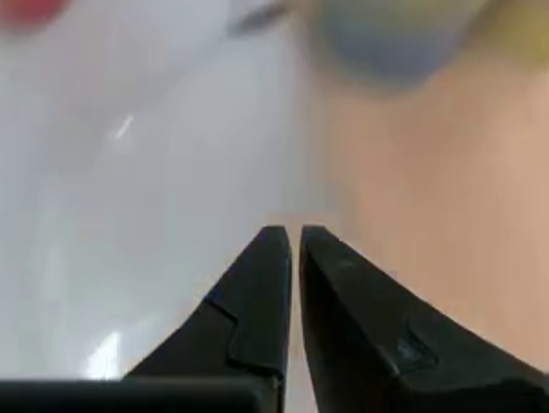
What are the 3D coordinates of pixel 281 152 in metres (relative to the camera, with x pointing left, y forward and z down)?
(-0.005, 0.399, -0.037)

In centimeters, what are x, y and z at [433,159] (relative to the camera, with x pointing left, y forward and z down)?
(-6.6, 25.1, -2.0)

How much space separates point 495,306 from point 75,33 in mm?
327

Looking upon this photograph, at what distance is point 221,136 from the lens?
1.309 feet

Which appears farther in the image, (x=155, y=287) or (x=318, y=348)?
(x=155, y=287)

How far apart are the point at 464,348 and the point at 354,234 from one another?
175 millimetres

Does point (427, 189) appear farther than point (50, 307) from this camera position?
No

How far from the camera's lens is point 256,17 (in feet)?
1.377

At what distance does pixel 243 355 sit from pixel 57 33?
1.314 feet

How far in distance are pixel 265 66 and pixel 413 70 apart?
18.3cm

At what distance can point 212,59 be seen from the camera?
0.411 m

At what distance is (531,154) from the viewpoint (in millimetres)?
253

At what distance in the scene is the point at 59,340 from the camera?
1.195ft

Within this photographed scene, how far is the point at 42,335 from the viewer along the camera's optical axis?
14.35 inches

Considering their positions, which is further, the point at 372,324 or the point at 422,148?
the point at 422,148

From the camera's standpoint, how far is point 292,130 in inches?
15.87

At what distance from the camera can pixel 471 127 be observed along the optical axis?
0.835 ft

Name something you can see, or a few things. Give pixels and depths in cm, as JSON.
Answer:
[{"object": "shelf board", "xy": [546, 234], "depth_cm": 24.5}]
